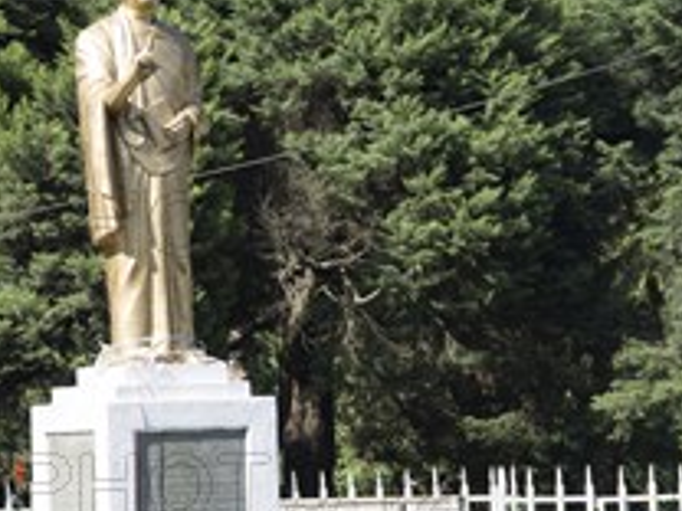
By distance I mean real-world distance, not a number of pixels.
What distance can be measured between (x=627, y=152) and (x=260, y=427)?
3102 cm

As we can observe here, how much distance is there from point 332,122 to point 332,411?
5477mm

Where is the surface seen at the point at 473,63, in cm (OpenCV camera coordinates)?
(211, -305, 4882)

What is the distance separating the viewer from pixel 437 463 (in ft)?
170

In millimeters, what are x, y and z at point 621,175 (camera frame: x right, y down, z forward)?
(4596, -1317, 50332)

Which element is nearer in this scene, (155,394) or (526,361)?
(155,394)

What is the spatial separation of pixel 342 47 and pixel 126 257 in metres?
27.9

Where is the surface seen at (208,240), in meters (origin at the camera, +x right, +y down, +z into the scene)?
(-2.00, -0.22, 46.19)

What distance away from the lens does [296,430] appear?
50349 mm

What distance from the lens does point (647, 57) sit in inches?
2030

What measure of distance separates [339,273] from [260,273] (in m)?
1.27

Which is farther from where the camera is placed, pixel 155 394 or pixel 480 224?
pixel 480 224

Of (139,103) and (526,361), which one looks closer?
(139,103)

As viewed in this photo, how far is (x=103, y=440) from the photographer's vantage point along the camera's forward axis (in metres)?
19.6

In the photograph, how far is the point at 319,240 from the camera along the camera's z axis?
48.3 m

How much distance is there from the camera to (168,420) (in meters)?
19.7

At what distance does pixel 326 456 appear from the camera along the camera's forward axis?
5072 cm

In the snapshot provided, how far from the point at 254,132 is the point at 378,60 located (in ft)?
8.24

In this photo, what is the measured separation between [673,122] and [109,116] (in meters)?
31.3

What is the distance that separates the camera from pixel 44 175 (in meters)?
45.2

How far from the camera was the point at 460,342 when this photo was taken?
50.2 m
